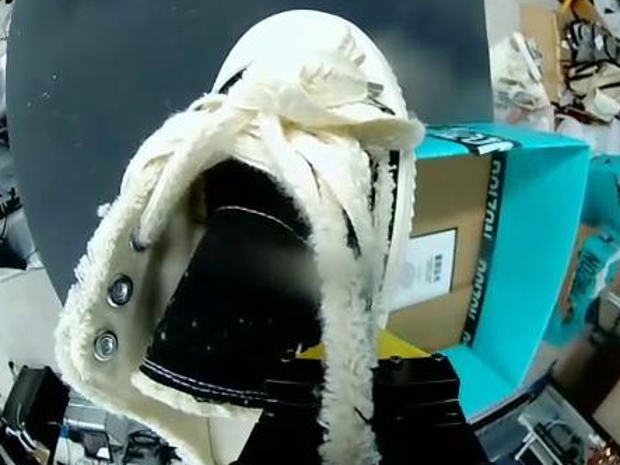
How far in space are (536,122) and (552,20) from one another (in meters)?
0.62

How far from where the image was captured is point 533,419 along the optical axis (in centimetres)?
210.1

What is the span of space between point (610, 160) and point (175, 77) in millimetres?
1732

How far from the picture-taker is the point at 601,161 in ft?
2.87

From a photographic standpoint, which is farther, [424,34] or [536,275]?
[536,275]

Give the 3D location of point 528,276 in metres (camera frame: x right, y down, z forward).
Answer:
(0.285, 0.063, 0.311)

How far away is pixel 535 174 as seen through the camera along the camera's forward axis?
27.3 centimetres

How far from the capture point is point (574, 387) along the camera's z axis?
1.94 m

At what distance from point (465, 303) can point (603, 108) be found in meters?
1.41

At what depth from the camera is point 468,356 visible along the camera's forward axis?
0.45 m

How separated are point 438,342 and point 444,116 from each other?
0.38 meters

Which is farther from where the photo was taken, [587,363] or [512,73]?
[587,363]

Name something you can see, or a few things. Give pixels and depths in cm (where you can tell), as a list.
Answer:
- shoe (280, 171)
- teal shoebox (532, 228): 29.3 cm

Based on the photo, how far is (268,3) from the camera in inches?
9.53

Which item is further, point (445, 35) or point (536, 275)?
point (536, 275)

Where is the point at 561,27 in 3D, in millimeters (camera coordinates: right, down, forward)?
(1237, -1081, 813)

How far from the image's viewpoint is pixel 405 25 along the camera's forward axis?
0.877 ft

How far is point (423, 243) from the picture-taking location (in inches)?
15.00
